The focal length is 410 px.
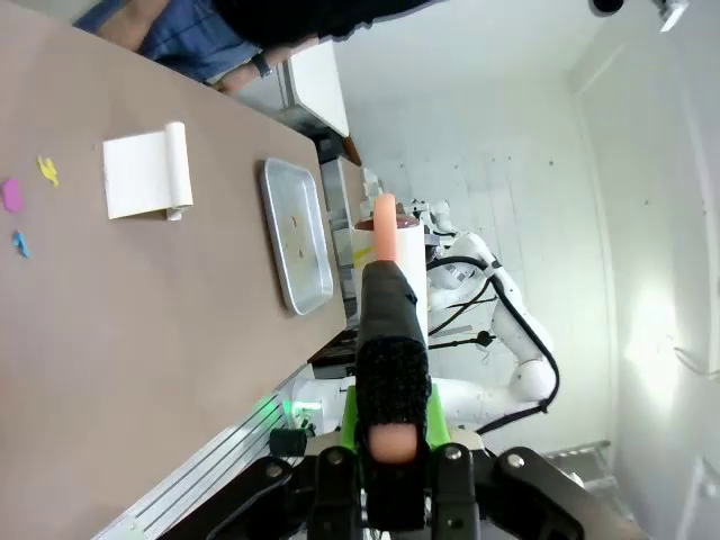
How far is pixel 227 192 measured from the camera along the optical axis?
0.722m

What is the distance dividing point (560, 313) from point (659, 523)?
7.225 feet

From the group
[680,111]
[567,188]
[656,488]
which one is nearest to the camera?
[680,111]

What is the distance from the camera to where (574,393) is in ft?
11.723

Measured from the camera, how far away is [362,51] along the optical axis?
9.562ft

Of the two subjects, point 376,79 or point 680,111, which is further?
point 376,79

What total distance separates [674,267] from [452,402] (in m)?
2.301

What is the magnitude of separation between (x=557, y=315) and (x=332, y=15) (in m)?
3.572

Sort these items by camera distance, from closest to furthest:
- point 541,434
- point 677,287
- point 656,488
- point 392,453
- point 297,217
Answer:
point 392,453 → point 297,217 → point 677,287 → point 656,488 → point 541,434

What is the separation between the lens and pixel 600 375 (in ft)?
11.420

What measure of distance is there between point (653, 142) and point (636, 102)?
1.081ft

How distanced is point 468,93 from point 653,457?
3648 millimetres

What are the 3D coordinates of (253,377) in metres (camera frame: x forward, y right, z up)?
(0.707, -0.193, -0.183)

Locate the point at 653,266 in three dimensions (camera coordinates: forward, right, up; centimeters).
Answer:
(252.1, 219.1, 7.7)

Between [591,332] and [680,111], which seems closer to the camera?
[680,111]

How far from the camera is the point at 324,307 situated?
3.655ft

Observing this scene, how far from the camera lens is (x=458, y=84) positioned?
348.4 centimetres

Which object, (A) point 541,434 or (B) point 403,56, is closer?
(B) point 403,56

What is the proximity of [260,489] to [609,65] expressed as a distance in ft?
11.599

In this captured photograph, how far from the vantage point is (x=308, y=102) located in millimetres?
1275

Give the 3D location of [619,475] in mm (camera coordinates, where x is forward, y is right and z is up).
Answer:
(3231, 2636, -2029)

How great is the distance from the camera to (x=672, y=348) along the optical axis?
7.594ft

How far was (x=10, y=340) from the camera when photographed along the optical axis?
0.921 feet
